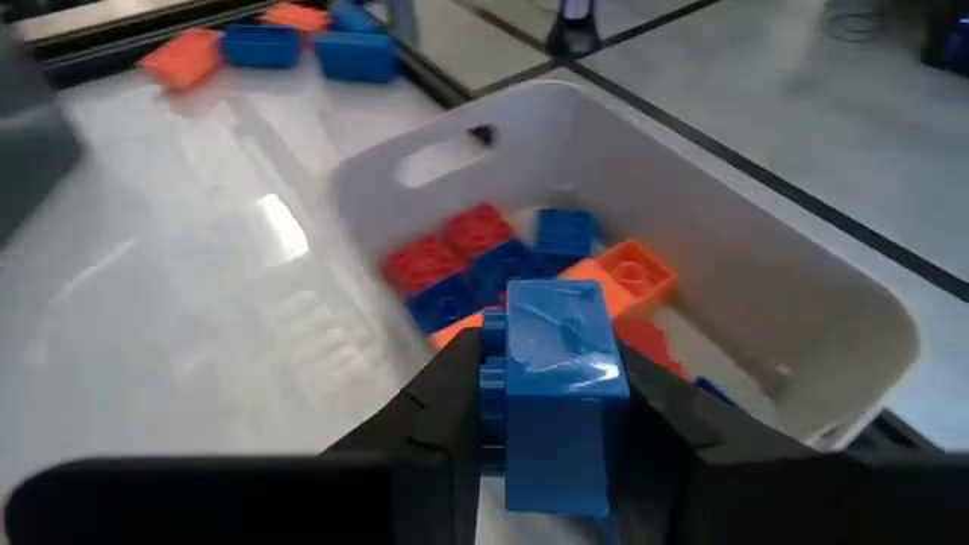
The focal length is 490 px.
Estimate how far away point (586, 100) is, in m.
0.241
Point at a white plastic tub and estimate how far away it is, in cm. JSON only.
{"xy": [782, 324], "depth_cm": 20.0}
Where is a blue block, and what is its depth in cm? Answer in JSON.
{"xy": [258, 46], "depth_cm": 42.4}
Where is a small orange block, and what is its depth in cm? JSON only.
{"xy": [638, 270], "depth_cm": 23.7}
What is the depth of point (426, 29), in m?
2.300
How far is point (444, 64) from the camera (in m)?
2.075
